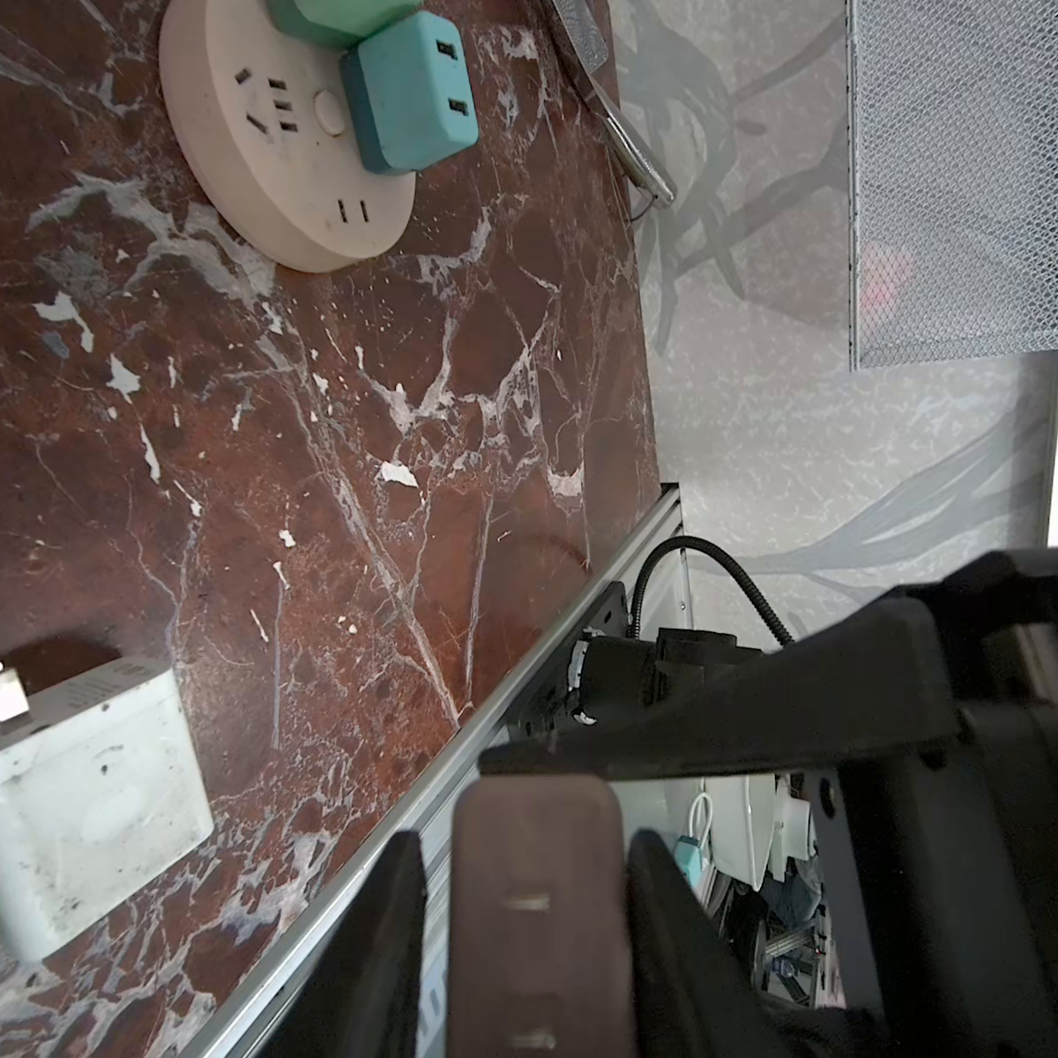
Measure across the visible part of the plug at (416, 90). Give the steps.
True size ≈ 4.9 cm
Edge pixels: (349, 106), (468, 78)
Apparent size = √((468 - 349)² + (106 - 78)²) = 122 px
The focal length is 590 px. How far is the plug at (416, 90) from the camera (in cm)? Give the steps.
Distance = focal length × true size / apparent size = 590 × 4.9 / 122 = 23.7 cm
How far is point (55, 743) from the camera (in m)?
0.159
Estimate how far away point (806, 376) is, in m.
0.620
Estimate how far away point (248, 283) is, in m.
0.239
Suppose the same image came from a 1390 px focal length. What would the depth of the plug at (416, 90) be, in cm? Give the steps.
Distance = focal length × true size / apparent size = 1390 × 4.9 / 122 = 55.8 cm
